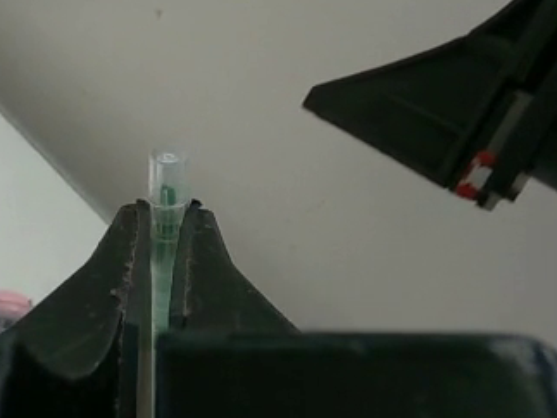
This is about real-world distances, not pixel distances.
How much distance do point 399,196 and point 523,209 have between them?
0.09 metres

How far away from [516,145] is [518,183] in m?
0.02

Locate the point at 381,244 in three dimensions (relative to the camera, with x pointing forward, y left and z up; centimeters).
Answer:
(54.7, -7.9, -2.6)

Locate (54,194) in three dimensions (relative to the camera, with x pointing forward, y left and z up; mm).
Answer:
(552, 188, 12)

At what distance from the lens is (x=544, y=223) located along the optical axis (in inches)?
19.57

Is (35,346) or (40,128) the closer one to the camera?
(35,346)

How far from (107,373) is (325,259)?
506mm

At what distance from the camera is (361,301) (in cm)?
56.6

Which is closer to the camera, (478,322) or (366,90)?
(366,90)

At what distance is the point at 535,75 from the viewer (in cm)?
27.4

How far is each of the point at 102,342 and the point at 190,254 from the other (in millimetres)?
38

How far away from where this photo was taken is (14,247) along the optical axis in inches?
18.79

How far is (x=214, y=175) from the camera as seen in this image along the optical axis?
0.59m

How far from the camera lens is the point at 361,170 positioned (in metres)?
0.54

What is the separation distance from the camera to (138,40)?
59.3cm

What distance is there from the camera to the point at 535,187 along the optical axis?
49.4cm

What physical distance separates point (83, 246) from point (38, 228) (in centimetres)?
3.8

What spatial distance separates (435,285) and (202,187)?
0.21m

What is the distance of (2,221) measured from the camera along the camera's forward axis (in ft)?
1.60

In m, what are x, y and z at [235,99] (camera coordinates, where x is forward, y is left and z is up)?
(0.568, 0.037, 0.093)

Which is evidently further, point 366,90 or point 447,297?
point 447,297

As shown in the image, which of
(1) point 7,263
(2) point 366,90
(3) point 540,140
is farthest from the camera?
(1) point 7,263

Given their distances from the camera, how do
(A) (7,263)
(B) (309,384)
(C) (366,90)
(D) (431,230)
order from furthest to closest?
(D) (431,230) → (A) (7,263) → (C) (366,90) → (B) (309,384)
